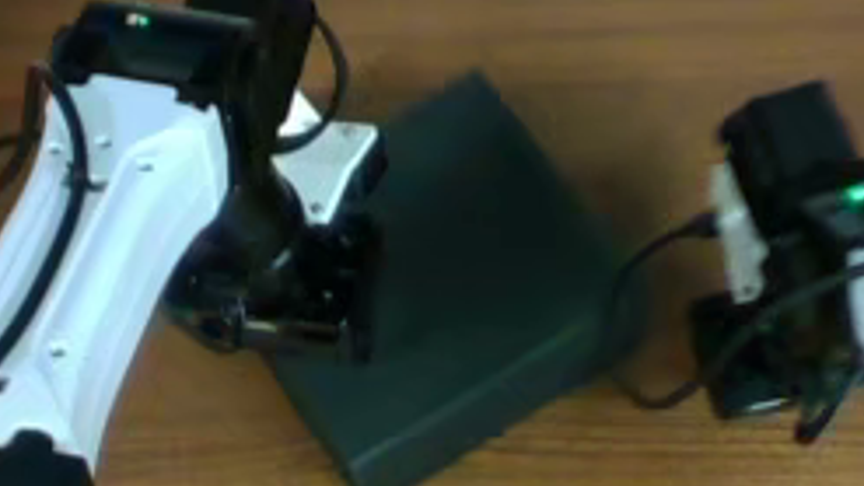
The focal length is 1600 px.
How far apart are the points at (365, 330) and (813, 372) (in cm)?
23.6
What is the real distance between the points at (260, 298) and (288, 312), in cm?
1.7
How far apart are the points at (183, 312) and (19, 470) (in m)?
0.309
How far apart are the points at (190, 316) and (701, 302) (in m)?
0.270
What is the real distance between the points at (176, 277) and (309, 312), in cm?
7.8
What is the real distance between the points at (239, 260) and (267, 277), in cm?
2.2
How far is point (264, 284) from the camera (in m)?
0.759
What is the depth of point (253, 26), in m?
0.649
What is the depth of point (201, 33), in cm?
62.8
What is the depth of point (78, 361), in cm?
53.0
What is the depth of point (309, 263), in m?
0.773
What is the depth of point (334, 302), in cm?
77.6
